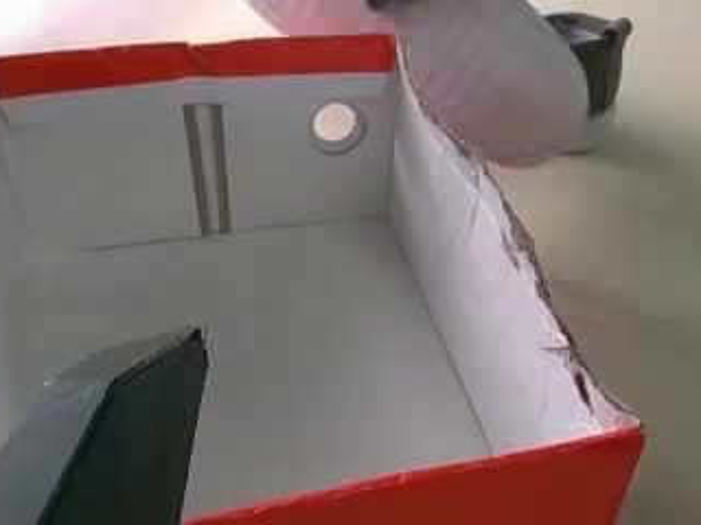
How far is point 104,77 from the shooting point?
306mm

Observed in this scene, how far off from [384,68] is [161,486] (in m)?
0.26

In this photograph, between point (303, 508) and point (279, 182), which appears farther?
point (279, 182)

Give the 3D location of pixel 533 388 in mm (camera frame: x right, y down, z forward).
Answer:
(49, 34, 226)

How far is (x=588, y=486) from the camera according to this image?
0.609 ft

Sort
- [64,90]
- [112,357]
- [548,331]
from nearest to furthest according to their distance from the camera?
[112,357], [548,331], [64,90]

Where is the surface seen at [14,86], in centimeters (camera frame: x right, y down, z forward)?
(-11.0, -5.8, 30.0)

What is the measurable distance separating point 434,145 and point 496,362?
3.04 inches

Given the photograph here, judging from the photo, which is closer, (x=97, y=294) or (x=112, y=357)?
(x=112, y=357)

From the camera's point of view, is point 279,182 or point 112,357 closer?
point 112,357

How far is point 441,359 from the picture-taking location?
30.2 centimetres

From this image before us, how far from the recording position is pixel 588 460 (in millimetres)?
180

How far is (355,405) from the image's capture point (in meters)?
0.28

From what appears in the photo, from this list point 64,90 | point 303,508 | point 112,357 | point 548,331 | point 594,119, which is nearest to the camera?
point 112,357

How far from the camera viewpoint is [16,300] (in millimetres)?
301

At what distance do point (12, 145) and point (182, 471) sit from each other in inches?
9.85

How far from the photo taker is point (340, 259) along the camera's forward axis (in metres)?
0.34

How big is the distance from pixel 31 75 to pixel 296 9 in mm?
100

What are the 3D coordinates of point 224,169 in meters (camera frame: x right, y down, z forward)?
(-0.047, -0.035, 0.337)

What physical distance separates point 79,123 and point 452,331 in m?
0.15

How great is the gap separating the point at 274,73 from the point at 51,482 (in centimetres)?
26.4

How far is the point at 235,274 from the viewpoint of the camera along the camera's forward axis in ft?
1.09

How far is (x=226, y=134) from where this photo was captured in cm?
32.9
